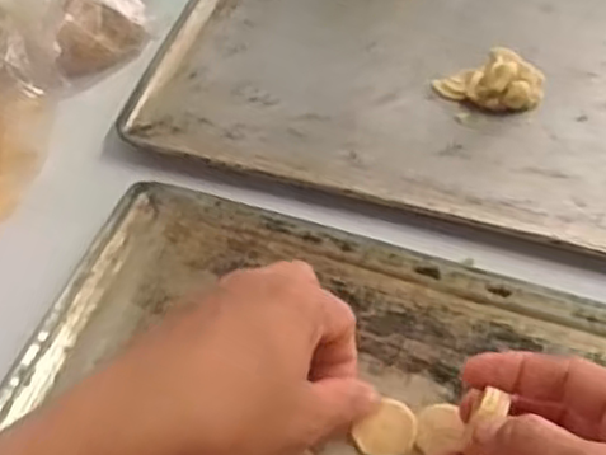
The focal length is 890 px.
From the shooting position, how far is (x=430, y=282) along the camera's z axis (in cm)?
48.0

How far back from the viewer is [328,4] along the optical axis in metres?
0.65

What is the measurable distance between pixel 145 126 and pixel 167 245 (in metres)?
0.09

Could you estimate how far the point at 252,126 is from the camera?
1.807 ft

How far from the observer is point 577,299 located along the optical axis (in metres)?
0.47

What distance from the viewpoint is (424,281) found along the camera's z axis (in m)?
0.48

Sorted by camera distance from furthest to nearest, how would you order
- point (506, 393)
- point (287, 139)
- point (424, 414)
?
point (287, 139), point (424, 414), point (506, 393)

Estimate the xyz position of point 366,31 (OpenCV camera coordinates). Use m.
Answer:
(0.045, -0.139, 0.627)

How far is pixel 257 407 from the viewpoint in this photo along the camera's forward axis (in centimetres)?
33.8

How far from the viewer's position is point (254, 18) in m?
0.62

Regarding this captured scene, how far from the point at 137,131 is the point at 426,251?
0.19 m

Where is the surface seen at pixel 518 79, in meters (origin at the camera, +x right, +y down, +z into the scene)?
(0.137, -0.094, 0.564)

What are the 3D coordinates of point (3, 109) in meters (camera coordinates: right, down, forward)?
(-0.172, -0.067, 0.502)

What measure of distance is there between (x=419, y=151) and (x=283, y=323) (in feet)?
0.73

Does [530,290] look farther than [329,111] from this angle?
No

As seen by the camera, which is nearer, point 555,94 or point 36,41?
point 36,41

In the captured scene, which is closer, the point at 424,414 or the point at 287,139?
the point at 424,414

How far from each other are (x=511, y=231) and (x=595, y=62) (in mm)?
180

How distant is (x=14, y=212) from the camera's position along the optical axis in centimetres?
51.3

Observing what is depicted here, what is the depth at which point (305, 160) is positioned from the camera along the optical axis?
529 mm

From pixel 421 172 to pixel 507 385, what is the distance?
17.3 cm

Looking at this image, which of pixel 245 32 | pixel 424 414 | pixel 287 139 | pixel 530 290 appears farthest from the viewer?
pixel 245 32

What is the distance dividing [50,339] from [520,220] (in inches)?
10.42
